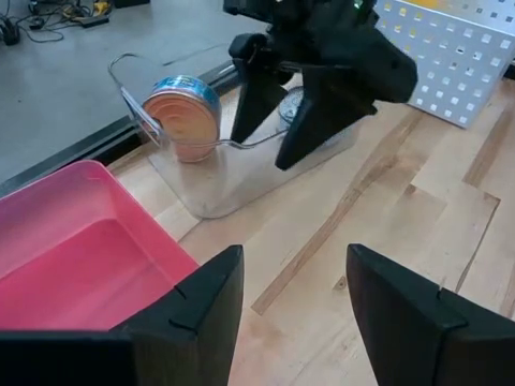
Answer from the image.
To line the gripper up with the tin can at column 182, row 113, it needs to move 8.4 cm left.
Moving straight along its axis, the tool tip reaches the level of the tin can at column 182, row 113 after 21.7 cm.
